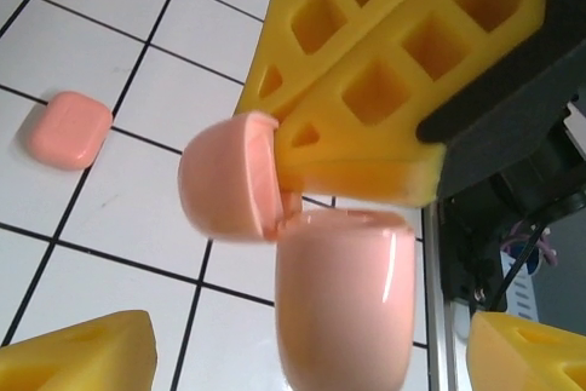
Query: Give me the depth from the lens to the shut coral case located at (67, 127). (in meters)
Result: Close to 0.332 m.
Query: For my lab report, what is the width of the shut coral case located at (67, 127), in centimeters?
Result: roughly 4.4 cm
